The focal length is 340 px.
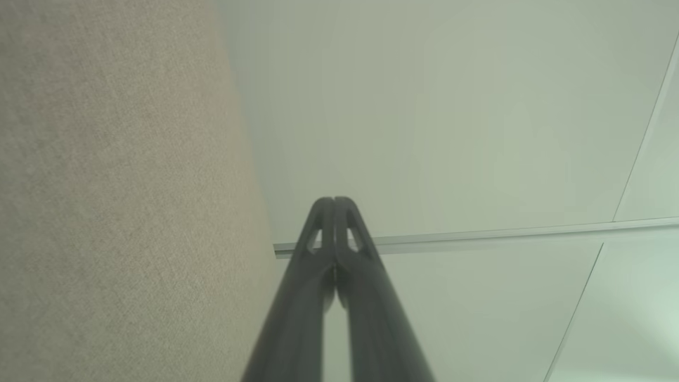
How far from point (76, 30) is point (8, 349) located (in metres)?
0.158

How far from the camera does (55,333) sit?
0.163m

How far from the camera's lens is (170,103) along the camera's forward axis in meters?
0.268

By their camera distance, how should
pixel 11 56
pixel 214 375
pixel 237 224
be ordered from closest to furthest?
pixel 11 56
pixel 214 375
pixel 237 224

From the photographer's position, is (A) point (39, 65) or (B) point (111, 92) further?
(B) point (111, 92)

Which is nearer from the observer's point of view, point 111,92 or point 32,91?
point 32,91

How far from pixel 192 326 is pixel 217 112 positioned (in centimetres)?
21.4

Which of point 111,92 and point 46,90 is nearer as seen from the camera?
point 46,90

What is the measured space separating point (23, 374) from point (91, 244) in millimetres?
65

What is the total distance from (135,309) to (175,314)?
47 mm

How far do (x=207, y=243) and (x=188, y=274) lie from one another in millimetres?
40

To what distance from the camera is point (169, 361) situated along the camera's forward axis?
251mm

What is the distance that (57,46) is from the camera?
0.164 m

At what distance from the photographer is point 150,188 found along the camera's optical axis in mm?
235

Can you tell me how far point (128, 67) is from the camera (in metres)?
0.218

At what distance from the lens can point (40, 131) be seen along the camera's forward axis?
0.155m

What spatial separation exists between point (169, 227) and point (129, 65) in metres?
0.116

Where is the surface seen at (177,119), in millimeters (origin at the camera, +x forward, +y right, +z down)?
(277, -132, -58)

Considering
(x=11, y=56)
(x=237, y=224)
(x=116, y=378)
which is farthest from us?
(x=237, y=224)

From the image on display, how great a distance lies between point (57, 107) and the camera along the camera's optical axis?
0.538 feet

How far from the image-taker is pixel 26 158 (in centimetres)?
14.9

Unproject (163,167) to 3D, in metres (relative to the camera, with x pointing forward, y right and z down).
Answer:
(0.252, -0.130, -0.017)

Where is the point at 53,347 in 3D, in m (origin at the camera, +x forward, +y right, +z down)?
(0.161, -0.138, 0.076)
